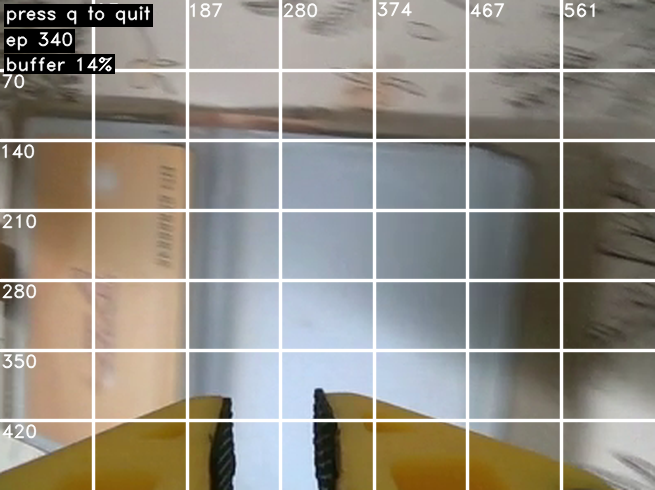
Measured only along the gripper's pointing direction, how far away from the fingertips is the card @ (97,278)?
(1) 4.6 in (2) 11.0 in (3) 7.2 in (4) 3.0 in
4
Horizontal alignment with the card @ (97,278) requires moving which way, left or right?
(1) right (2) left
2
